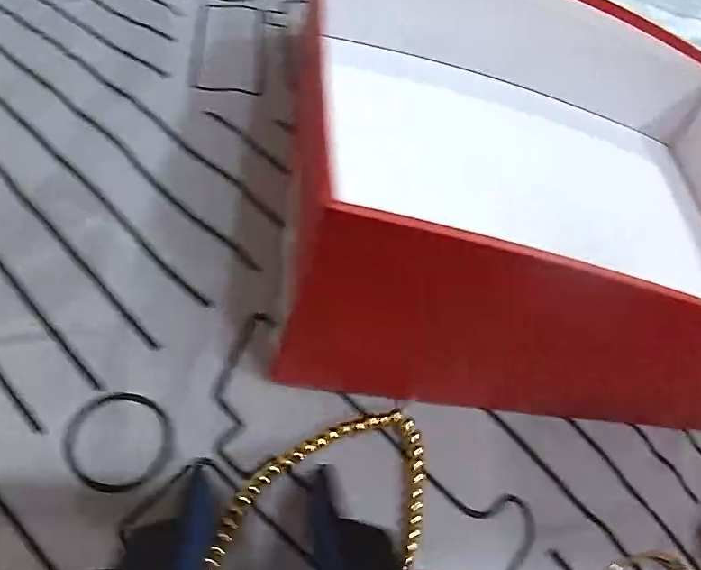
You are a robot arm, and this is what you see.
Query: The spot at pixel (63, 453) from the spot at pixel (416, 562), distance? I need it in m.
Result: Approximately 0.090 metres
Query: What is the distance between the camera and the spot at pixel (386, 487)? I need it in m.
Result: Approximately 0.133 metres
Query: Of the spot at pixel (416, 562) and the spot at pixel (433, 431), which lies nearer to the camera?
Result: The spot at pixel (416, 562)
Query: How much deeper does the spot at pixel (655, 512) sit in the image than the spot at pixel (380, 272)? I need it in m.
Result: Approximately 0.044 metres
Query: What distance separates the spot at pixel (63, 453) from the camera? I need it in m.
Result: Approximately 0.113 metres
